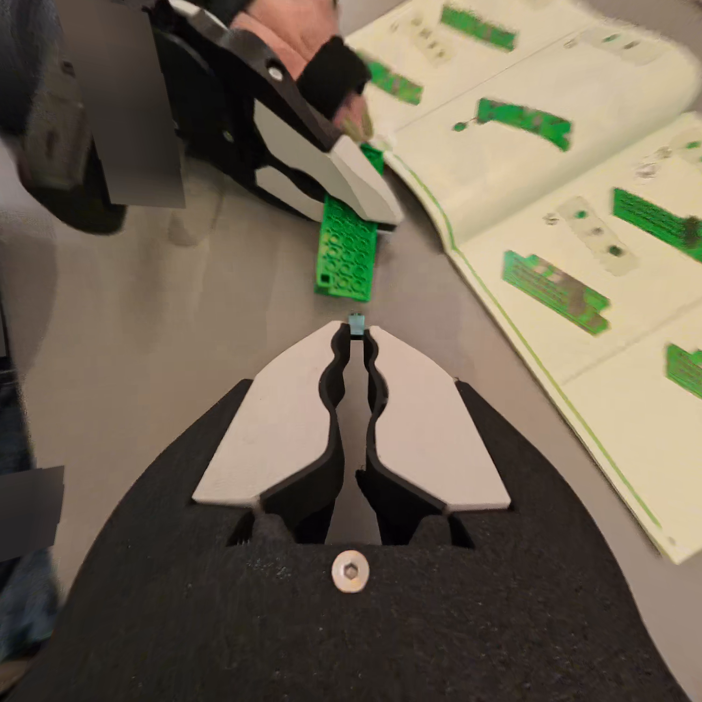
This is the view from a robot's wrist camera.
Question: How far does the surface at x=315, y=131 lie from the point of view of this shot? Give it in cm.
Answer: About 15 cm.

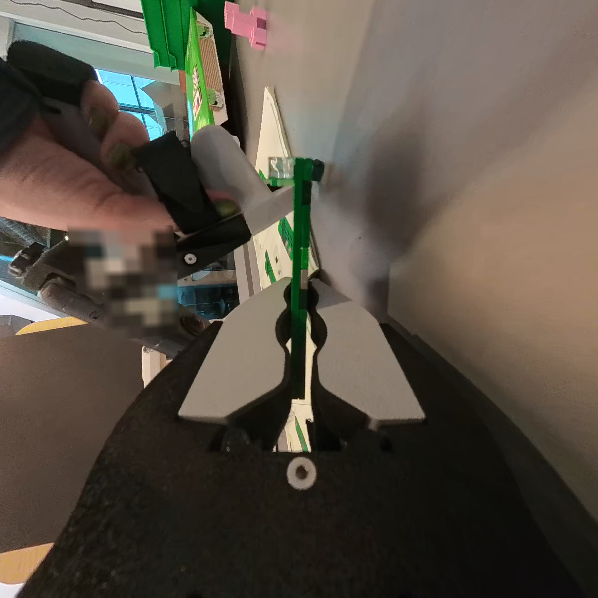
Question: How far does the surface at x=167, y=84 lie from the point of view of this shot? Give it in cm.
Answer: About 338 cm.

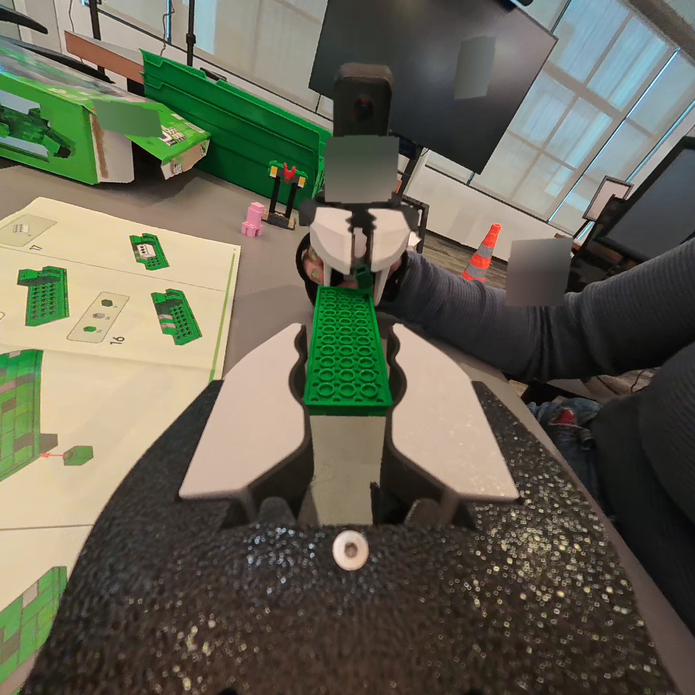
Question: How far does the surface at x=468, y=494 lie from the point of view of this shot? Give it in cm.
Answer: About 6 cm.

